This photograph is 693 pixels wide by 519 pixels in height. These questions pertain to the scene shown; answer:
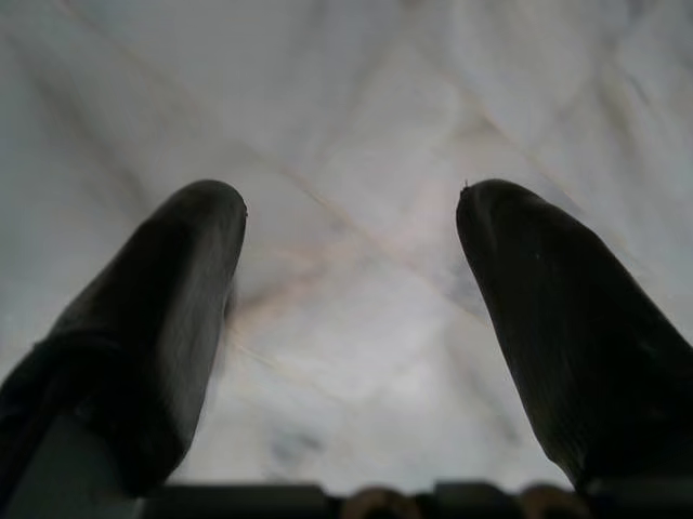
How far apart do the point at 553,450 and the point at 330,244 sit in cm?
57.1

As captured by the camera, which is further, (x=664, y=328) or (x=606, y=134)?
(x=606, y=134)

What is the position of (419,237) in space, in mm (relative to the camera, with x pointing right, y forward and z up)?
(110, 669, 26)

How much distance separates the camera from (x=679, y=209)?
2.593 feet

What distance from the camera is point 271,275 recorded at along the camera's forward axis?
630mm

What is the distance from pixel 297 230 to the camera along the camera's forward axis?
627mm

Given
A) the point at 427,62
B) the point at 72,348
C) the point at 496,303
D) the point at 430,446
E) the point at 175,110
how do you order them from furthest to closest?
the point at 430,446
the point at 427,62
the point at 175,110
the point at 496,303
the point at 72,348

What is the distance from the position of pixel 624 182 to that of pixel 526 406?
844mm

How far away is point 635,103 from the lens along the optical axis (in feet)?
2.517

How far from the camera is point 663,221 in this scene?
0.787 m

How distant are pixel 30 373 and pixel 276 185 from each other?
56.5 centimetres

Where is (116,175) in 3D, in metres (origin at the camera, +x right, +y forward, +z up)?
(-0.303, 0.569, 0.103)

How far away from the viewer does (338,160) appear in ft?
2.045

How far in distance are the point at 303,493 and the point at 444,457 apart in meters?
0.800

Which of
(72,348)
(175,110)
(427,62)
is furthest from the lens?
(427,62)

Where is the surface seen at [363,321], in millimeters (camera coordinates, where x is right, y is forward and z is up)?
(24, 674, -104)

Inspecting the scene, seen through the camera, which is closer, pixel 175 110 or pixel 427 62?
pixel 175 110

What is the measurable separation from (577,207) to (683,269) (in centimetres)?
25.1

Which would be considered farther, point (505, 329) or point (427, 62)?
point (427, 62)

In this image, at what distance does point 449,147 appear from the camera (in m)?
0.661

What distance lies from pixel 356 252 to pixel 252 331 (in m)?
0.192

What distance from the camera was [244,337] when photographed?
25.06 inches

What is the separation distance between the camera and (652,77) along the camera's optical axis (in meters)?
0.770
